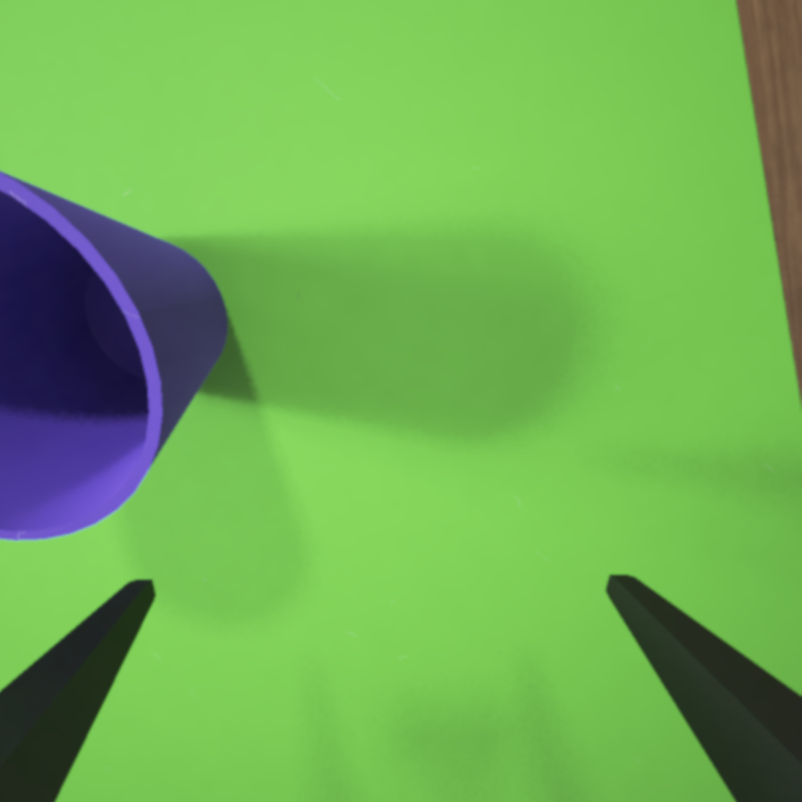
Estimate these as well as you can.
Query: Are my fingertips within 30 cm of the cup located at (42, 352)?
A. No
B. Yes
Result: B.
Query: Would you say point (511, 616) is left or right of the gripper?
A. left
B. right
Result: B.
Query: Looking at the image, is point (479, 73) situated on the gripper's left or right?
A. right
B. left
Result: A.
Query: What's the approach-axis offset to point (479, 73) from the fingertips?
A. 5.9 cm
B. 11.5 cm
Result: B.
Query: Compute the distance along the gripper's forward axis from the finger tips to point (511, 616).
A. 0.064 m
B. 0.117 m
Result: B.
